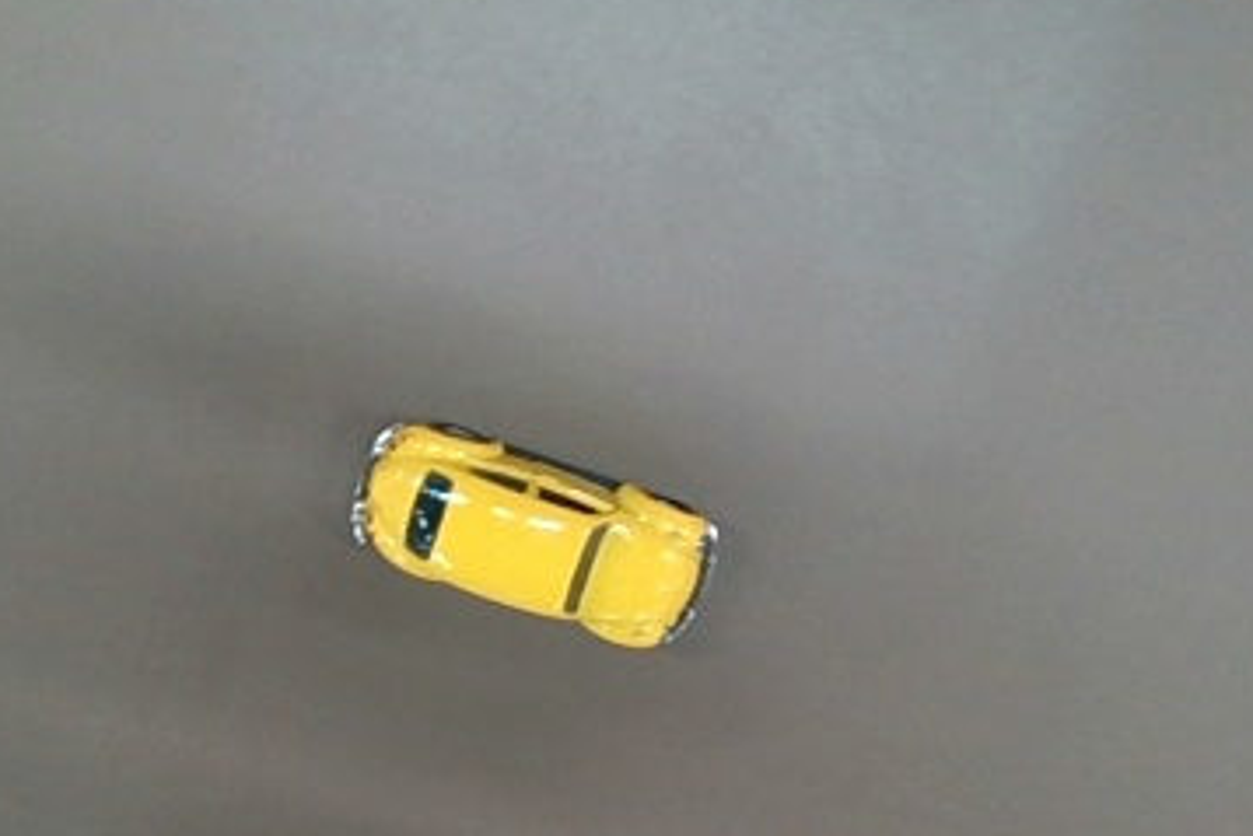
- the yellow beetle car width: 4 centimeters
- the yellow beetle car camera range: 40 centimeters
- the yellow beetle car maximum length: 11 centimeters
